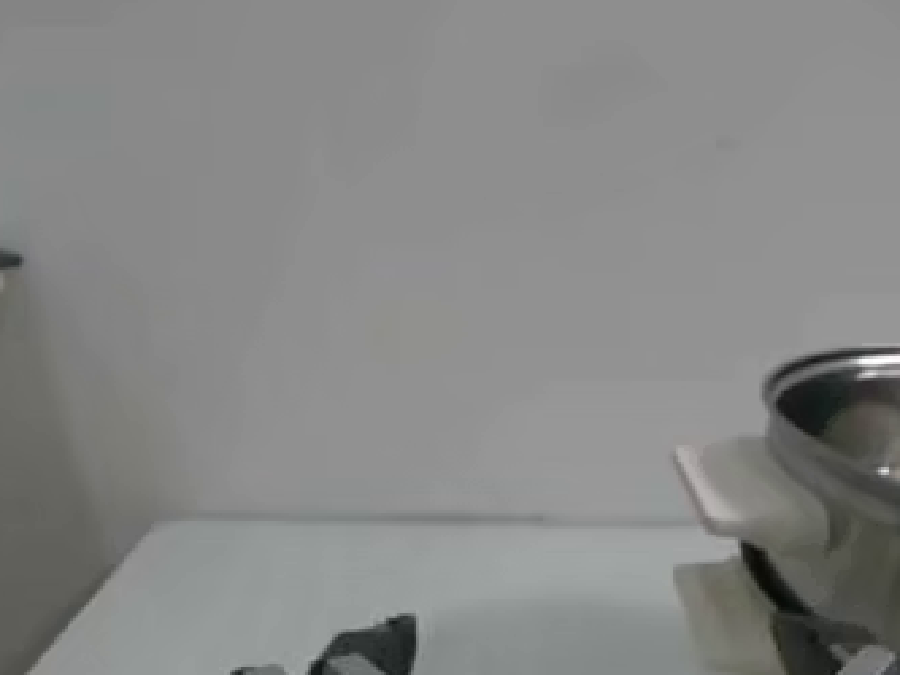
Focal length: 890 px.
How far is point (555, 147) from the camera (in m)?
0.682
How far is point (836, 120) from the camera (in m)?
0.691
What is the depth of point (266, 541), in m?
0.718
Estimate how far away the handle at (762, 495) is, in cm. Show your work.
Actual span ≈ 4.6 cm
Edge pixels: (690, 495), (812, 495)
Apparent span = 812 - 690 = 122 px
Depth = focal length * actual span / apparent span = 890 * 4.6 / 122 = 33.6 cm
